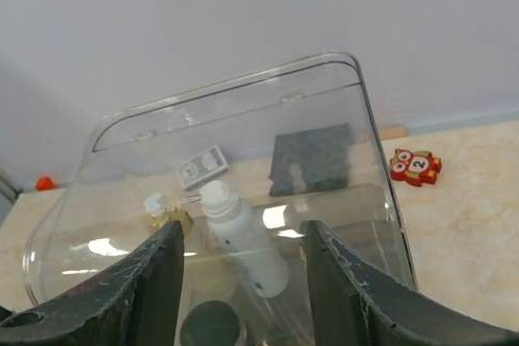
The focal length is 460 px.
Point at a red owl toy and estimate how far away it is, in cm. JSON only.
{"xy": [414, 166], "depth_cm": 66.0}
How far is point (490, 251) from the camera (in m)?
0.554
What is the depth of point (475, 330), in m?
0.067
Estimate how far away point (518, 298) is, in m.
0.506
